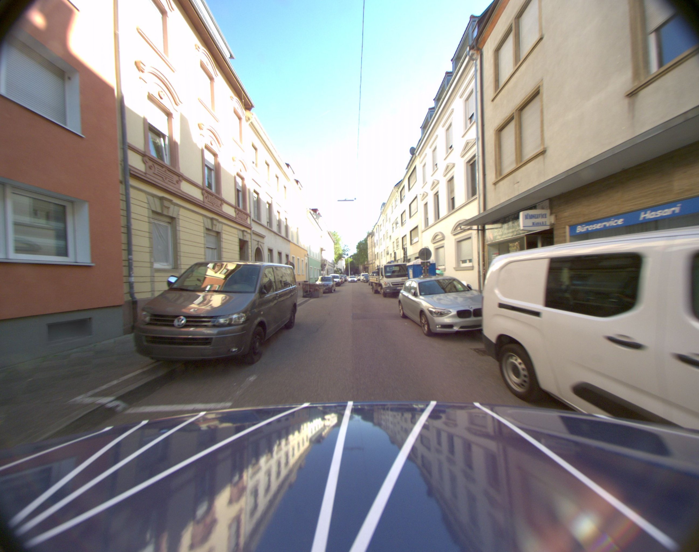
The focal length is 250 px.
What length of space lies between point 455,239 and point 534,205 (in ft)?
22.7

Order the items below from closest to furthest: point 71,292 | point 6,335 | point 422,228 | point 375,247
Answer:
point 6,335 < point 71,292 < point 422,228 < point 375,247

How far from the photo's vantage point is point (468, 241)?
1317 centimetres

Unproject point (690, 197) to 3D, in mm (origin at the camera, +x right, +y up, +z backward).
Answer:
(5913, 1404, -4272)

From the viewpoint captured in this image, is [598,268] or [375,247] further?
[375,247]

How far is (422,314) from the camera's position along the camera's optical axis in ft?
19.6

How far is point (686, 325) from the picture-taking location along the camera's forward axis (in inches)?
55.5

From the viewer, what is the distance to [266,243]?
55.3 feet

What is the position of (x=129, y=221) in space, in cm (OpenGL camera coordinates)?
(-590, 151, -655)

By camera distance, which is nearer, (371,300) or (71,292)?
(71,292)

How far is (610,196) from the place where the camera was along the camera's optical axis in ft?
18.4

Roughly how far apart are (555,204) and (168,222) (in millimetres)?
11998

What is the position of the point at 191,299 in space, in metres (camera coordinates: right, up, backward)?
(-2.81, -0.37, -4.34)

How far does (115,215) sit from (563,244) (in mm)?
11884

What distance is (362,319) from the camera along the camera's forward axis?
9.24 metres

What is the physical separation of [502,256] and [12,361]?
47.6 ft

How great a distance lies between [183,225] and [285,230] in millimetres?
13699

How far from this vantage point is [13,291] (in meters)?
4.18

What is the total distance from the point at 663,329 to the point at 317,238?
138 feet

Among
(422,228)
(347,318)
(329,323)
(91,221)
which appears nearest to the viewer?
(91,221)

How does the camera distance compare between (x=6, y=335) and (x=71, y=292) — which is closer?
(x=6, y=335)

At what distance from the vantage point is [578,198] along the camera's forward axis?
641cm

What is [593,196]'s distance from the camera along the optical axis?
19.6 ft
